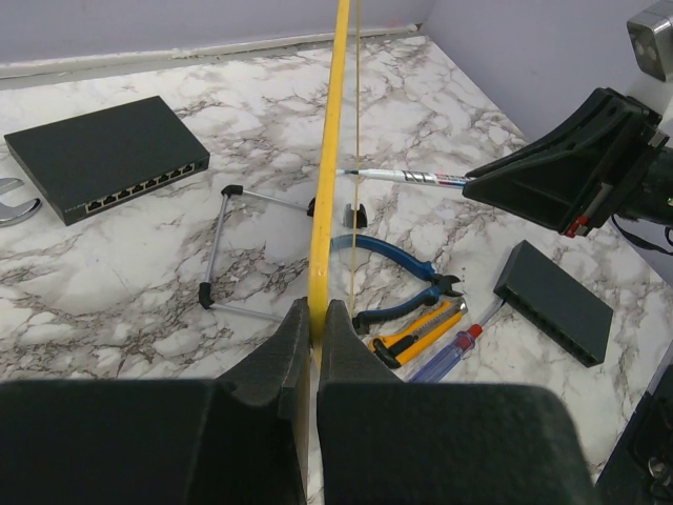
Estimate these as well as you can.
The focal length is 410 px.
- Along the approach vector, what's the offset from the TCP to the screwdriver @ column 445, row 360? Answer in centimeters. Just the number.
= 11.8
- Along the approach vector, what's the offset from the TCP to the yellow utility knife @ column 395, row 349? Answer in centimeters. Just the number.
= 11.6
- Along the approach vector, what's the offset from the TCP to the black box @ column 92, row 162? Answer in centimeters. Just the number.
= 24.7
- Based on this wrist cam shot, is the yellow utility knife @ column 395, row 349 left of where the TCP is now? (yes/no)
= No.
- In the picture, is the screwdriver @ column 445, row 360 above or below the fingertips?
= Below.
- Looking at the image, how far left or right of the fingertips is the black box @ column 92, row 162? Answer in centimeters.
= 23.6 to the left
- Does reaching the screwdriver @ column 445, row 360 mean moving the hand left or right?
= right
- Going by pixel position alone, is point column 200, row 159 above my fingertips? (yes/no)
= Yes.
